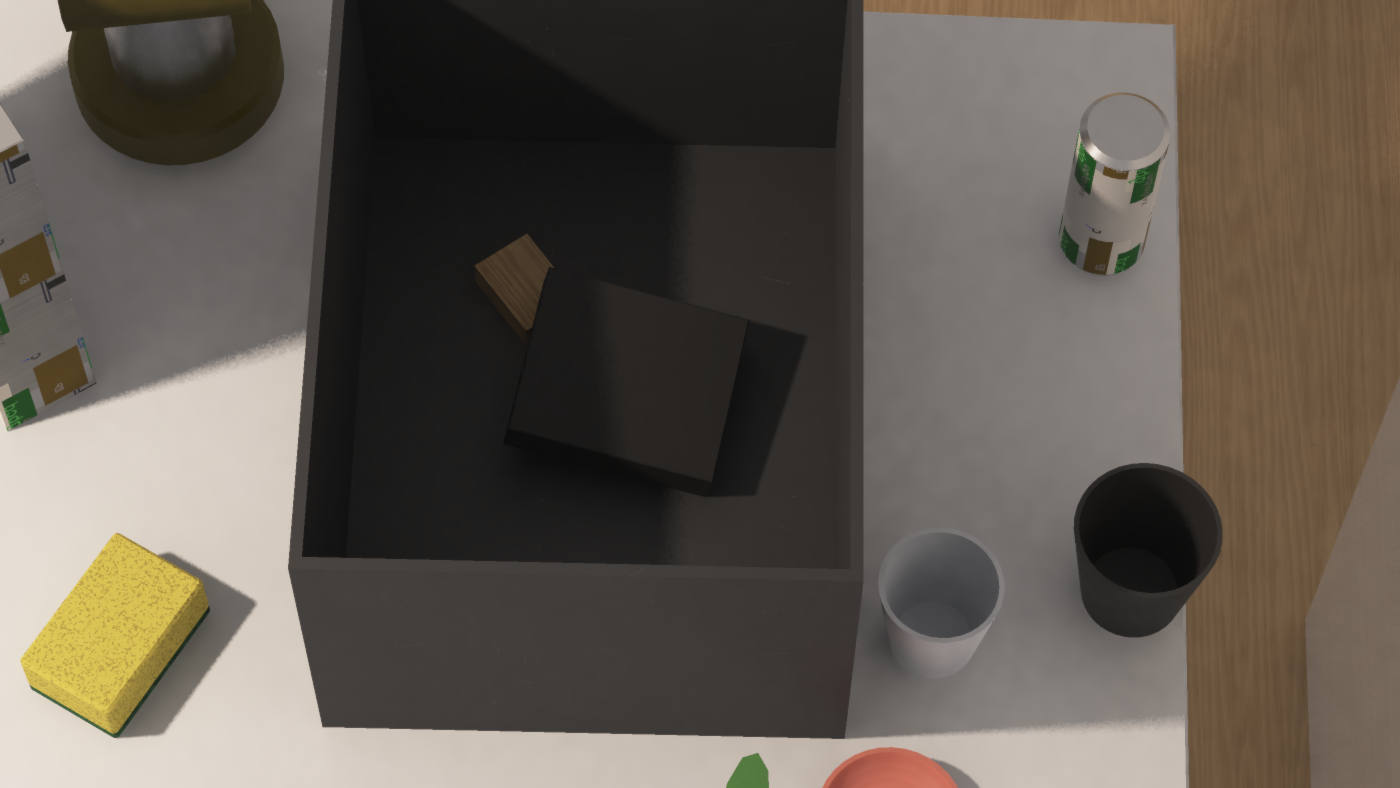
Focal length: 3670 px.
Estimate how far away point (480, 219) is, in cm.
226.1
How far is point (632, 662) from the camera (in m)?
2.016
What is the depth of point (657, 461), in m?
2.148
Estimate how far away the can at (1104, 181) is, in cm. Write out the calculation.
Physical size ≈ 5.1 cm
Opposite edges: (1070, 175), (1156, 192)
Size in pixels = √((1156 − 1070)² + (192 − 175)²) = 88 px
Distance = focal length × physical size ÷ size in pixels = 3670 × 5.1 ÷ 88 = 212.7 cm
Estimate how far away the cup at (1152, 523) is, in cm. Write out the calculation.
Physical size ≈ 9.7 cm
Opposite edges: (1086, 609), (1189, 477)
Size in pixels = √((1189 − 1086)² + (609 − 477)²) = 167 px
Distance = focal length × physical size ÷ size in pixels = 3670 × 9.7 ÷ 167 = 213.2 cm
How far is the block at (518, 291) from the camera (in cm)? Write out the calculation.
Physical size ≈ 4.3 cm
Opposite edges: (497, 308), (551, 266)
Size in pixels = √((551 − 497)² + (308 − 266)²) = 68 px
Distance = focal length × physical size ÷ size in pixels = 3670 × 4.3 ÷ 68 = 232.1 cm
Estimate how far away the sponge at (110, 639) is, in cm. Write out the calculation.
Physical size ≈ 10.2 cm
Opposite edges: (62, 707), (168, 561)
Size in pixels = √((168 − 62)² + (707 − 561)²) = 180 px
Distance = focal length × physical size ÷ size in pixels = 3670 × 10.2 ÷ 180 = 208.0 cm
